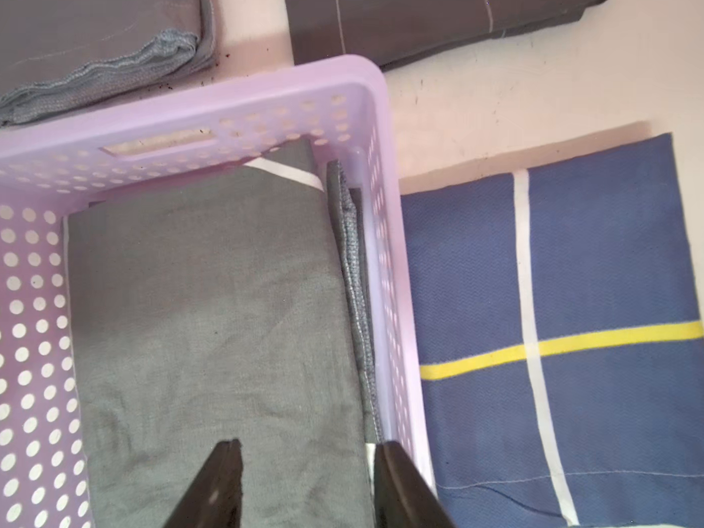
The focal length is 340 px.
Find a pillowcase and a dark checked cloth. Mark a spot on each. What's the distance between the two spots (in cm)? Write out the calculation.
Pillowcase: at (204, 308), depth ≈ 22.4 cm
Dark checked cloth: at (422, 5), depth ≈ 21.6 cm
Difference across the image ≈ 23.1 cm
Depth difference = 22.4 - 21.6 = 0.8 cm
Distance = √(difference across the image² + depth difference²) = √(23.1² + 0.8²) = 23.1 cm
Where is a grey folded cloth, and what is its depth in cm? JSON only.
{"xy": [78, 37], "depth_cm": 24.7}
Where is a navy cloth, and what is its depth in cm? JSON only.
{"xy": [605, 261], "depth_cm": 19.9}
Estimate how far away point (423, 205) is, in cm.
21.7
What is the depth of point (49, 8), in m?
0.25
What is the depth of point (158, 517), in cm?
23.3
